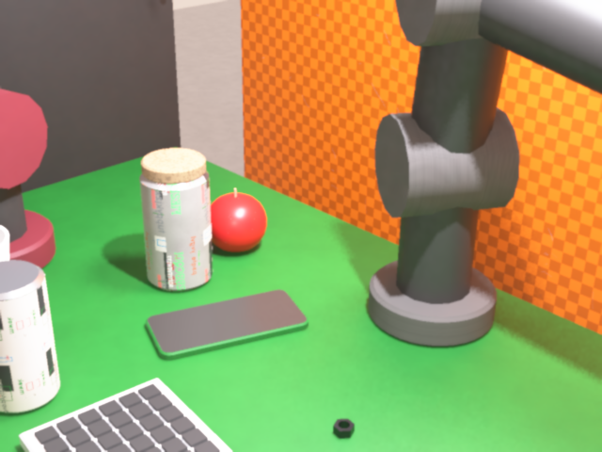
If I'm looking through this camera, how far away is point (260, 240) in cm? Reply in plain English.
Looks like 101.3cm.
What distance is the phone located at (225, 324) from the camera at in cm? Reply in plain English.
86.5cm.
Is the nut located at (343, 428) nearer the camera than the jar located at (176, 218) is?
Yes.
